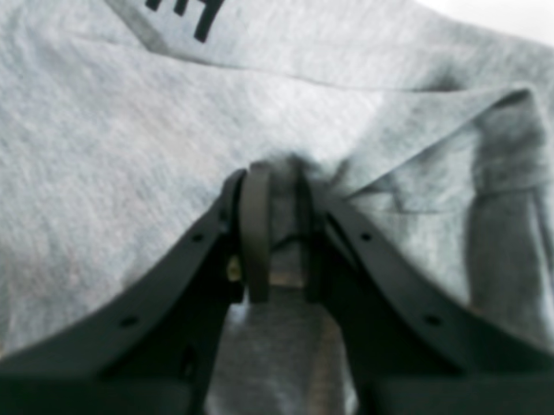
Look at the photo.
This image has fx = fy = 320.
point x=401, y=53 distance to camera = 115 mm
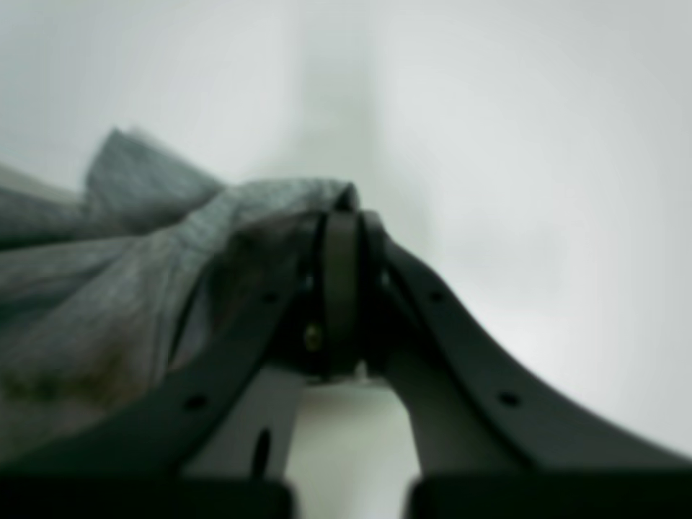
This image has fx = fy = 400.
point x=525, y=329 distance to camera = 194 mm
